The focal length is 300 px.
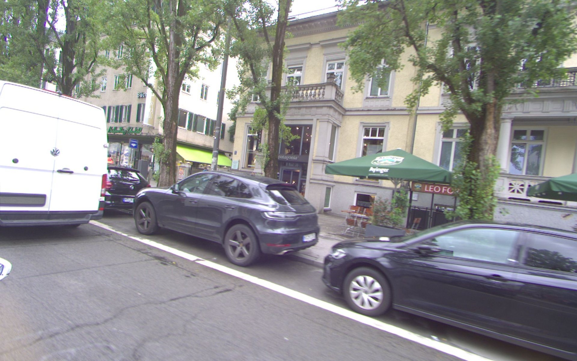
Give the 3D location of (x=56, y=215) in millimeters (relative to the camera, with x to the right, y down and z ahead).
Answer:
(-4093, 451, 5194)

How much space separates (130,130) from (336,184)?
21241 millimetres

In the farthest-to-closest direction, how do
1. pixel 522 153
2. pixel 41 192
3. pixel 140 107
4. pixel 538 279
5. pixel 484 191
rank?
pixel 140 107 > pixel 522 153 > pixel 484 191 > pixel 41 192 > pixel 538 279

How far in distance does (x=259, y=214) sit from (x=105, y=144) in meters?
3.41

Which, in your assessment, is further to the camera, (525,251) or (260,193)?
(260,193)

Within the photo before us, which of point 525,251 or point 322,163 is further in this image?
point 322,163

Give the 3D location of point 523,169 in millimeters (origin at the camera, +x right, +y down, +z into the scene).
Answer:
(9794, -784, 12422)

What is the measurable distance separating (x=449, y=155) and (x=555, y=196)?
5.11 meters

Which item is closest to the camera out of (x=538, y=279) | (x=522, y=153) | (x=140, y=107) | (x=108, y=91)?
(x=538, y=279)

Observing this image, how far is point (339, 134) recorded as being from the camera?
54.6 ft

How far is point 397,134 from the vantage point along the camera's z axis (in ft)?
49.4

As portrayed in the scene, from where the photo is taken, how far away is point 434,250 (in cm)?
346

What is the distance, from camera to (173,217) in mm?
6202

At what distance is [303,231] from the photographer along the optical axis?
5399mm

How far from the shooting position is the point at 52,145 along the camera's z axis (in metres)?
5.09

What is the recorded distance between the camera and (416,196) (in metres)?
14.4

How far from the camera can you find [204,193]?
5.93 metres

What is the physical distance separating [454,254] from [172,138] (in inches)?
538

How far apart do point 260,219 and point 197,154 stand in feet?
76.7

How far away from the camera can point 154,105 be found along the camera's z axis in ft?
83.6

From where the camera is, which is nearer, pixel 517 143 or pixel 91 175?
pixel 91 175

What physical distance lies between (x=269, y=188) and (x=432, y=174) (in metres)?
4.61

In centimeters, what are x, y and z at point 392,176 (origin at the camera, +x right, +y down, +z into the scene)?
(285, -33, 829)
